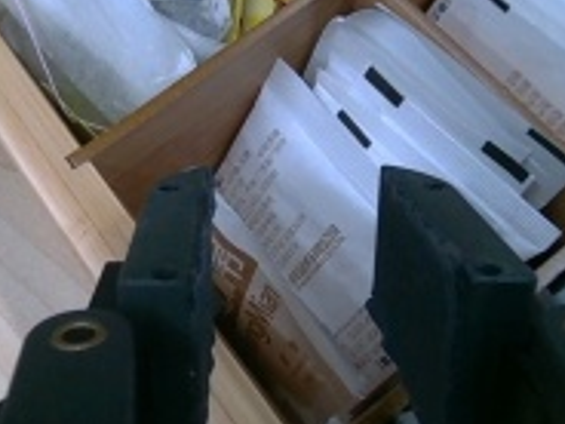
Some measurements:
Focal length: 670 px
Give me the direct distance from the upright white packets at (280,161) to pixel (277,93).
Approximately 0.6 inches.
Give me the direct distance from pixel (311,161) to pixel (41,308).
Approximately 3.9 inches.
Give me the direct distance from pixel (317,379) to pixel (259,62).
Approximately 2.6 inches.
Give me the direct distance from pixel (455,7) to pixel (26,235).
Approximately 5.4 inches.
Can you tell how far the upright white packets at (280,161) is from the camera?
Approximately 5.8 inches.
